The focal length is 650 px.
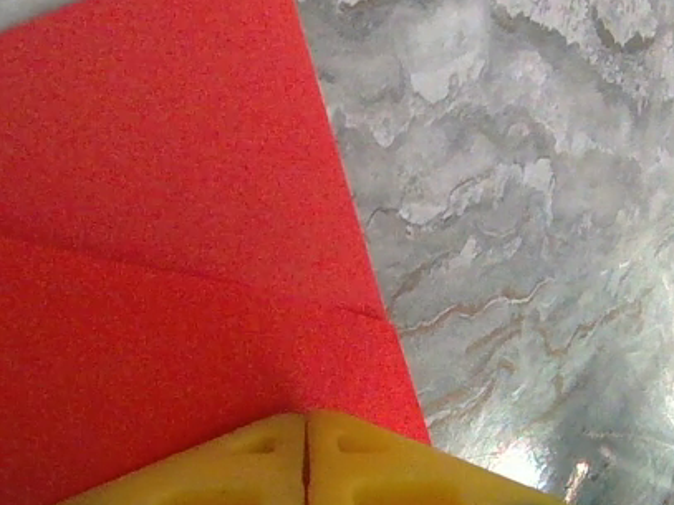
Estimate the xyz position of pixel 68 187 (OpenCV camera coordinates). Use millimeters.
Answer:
(-27, -6, 63)

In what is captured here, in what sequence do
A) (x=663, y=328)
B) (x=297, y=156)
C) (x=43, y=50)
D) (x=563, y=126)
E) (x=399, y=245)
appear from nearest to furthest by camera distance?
1. (x=43, y=50)
2. (x=297, y=156)
3. (x=399, y=245)
4. (x=563, y=126)
5. (x=663, y=328)

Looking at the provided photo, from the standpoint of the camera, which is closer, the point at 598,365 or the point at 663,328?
the point at 598,365

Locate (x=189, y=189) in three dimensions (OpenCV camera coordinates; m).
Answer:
(-0.017, -0.007, 0.073)

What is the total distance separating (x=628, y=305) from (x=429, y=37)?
4.95 inches

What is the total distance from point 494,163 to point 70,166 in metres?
0.084

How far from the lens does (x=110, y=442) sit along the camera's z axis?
71 mm

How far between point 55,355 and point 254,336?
0.084 feet

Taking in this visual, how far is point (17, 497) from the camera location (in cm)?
6.4

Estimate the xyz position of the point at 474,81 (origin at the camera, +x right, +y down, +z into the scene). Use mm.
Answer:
(24, -30, 114)

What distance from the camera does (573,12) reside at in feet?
0.447

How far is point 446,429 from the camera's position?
5.18 inches

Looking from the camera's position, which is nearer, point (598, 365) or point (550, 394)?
point (550, 394)

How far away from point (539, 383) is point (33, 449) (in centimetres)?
12.3

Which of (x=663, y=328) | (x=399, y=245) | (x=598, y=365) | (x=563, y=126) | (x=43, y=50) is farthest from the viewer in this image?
(x=663, y=328)

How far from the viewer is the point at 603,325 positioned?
183mm

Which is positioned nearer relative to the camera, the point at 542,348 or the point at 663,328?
the point at 542,348

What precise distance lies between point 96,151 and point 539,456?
14.1 cm

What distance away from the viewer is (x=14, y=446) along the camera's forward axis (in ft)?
0.208

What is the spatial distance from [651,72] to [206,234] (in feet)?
0.483

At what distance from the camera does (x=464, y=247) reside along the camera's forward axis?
0.402 ft

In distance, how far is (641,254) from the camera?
0.195 meters

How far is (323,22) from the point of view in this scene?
0.279 ft
